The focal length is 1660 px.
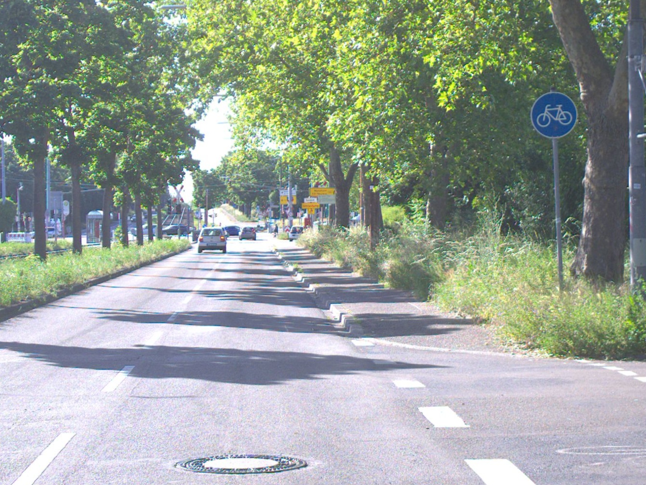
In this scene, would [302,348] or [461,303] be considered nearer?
[302,348]

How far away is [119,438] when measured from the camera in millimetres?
11442

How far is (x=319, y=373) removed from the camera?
16623 mm

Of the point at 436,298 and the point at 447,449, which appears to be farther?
the point at 436,298

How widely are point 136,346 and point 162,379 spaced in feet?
15.1

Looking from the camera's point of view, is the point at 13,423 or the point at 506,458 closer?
the point at 506,458

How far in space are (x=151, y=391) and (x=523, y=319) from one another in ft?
23.1

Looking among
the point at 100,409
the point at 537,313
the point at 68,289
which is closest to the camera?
the point at 100,409

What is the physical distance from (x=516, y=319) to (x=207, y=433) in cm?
897

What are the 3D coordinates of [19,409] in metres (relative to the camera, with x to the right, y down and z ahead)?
(-2.44, 1.33, 13.28)

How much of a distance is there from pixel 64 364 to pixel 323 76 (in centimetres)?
2377

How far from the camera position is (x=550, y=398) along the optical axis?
13.9 meters

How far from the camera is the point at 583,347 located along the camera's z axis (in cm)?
1854

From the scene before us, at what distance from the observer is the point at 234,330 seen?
77.9 feet

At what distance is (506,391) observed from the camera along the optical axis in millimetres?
14462

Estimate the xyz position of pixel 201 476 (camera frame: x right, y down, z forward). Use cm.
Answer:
(-71, 136, 972)

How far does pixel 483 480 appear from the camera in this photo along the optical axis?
30.9 feet

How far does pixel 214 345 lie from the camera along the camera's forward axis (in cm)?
2051

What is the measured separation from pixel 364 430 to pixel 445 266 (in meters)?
18.9

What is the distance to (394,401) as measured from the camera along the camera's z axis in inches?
542

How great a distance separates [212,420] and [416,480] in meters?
3.43

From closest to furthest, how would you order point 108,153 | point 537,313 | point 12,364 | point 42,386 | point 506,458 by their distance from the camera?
point 506,458, point 42,386, point 12,364, point 537,313, point 108,153

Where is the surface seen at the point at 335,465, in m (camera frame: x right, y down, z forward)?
(0.08, 1.36, 10.21)
